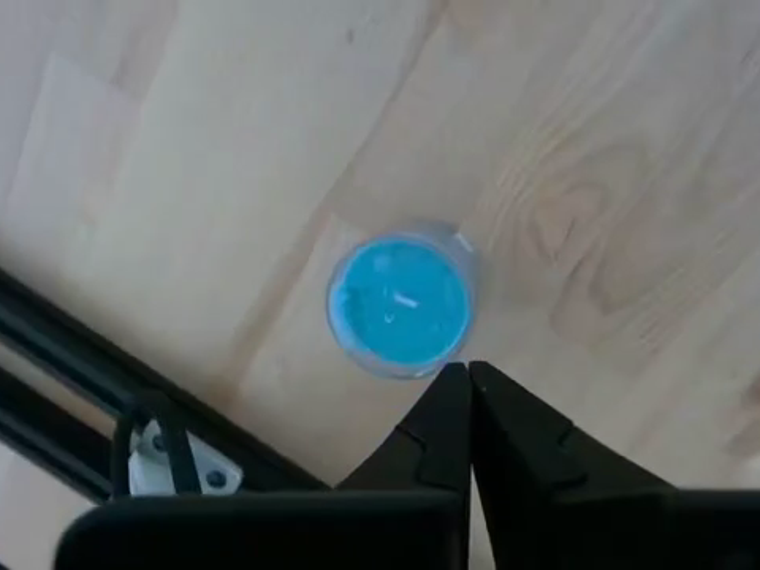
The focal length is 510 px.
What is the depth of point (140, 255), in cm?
24.4
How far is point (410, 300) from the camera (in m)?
0.183
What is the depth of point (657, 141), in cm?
18.5
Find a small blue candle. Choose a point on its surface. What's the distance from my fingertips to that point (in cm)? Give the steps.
Where the fingertips would meet: at (461, 379), depth ≈ 11.0 cm
Small blue candle: at (401, 298), depth ≈ 18.4 cm
Forward = object depth - fingertip depth = 18.4 - 11.0 = 7.4 cm
Right of the fingertips ≈ -1.5 cm
Down from the fingertips ≈ -1.6 cm
Total distance = √(forward² + right² + down²) = √(7.4² + (-1.5)² + (-1.6)²) = 7.7 cm
